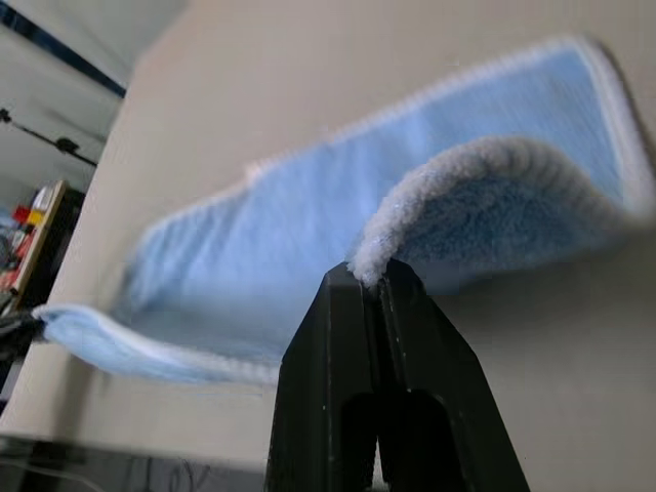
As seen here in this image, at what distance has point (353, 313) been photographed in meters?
0.07

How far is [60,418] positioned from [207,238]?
11.81 inches

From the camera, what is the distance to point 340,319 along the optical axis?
67 millimetres

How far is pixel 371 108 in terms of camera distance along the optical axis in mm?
249

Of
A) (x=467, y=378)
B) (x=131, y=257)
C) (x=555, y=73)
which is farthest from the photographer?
(x=131, y=257)

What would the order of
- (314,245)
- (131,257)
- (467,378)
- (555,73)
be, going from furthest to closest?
1. (131,257)
2. (314,245)
3. (555,73)
4. (467,378)

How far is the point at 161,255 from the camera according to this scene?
0.39m

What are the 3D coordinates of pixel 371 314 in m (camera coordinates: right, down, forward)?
(0.009, 0.012, 0.073)

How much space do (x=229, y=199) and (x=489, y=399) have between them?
0.29m

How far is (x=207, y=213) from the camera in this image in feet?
1.14

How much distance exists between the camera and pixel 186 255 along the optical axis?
0.35 meters

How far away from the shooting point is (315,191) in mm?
249

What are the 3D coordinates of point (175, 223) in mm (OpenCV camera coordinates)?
(-141, -21, 388)

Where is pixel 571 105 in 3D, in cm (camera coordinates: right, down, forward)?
(9.8, -5.6, 16.1)

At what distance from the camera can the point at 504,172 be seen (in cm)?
7.5

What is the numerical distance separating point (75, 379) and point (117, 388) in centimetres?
12.2

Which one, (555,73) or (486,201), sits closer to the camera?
(486,201)

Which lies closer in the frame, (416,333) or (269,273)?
(416,333)

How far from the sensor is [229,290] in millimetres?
286

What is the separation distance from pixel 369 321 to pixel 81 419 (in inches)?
17.66

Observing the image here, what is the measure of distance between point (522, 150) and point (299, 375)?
0.06 meters

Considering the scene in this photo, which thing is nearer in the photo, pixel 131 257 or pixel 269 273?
pixel 269 273
